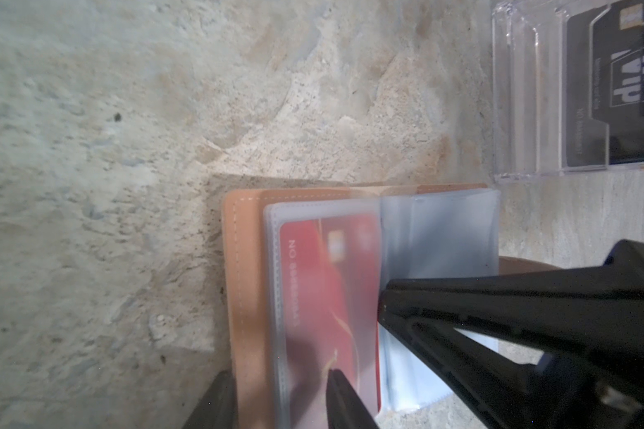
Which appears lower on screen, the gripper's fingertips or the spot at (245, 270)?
the gripper's fingertips
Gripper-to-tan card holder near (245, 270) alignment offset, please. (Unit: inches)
left: 0.4, up: 1.4
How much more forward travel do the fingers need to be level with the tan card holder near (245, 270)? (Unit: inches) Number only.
0.4
